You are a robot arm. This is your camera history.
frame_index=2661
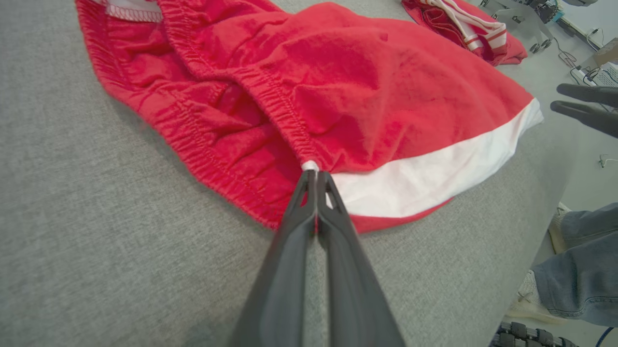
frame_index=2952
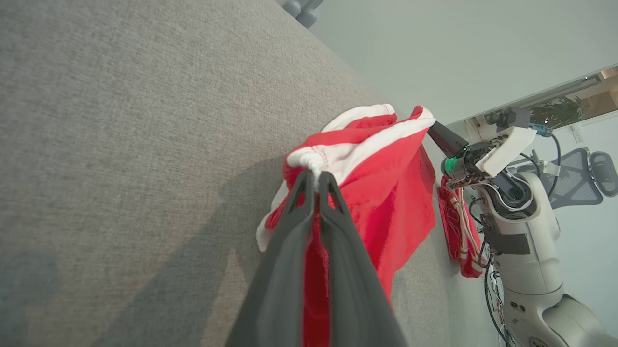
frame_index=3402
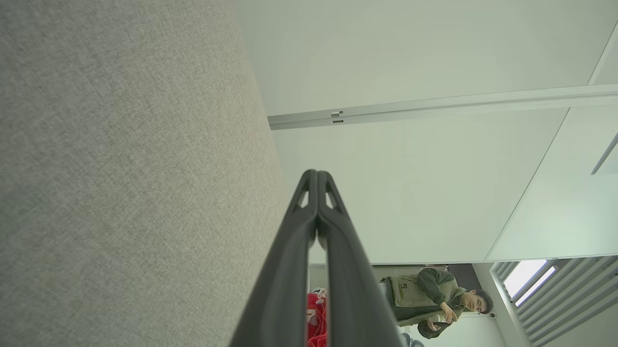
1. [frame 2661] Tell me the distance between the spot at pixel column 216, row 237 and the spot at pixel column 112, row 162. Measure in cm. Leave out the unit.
5.9
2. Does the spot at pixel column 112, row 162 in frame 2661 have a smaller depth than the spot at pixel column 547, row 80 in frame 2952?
yes
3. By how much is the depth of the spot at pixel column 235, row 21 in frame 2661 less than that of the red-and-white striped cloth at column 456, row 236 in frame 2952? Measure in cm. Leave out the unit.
24.7
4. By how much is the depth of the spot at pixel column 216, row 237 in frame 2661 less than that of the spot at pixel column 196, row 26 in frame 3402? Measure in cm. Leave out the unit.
9.1
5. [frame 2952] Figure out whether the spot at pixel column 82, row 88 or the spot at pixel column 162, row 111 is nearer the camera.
spot at pixel column 82, row 88
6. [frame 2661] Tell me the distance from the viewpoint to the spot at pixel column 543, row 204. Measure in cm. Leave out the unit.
21.7
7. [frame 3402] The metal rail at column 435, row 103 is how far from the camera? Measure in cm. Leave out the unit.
68.1
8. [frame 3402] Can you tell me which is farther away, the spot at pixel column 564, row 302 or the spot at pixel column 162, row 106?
spot at pixel column 564, row 302
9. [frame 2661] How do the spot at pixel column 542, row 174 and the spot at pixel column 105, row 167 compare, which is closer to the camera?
spot at pixel column 105, row 167
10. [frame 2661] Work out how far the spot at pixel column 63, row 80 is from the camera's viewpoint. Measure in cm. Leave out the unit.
11.6
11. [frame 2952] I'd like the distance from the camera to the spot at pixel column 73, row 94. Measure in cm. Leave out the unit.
9.3
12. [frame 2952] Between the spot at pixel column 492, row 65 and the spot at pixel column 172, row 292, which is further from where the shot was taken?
spot at pixel column 492, row 65
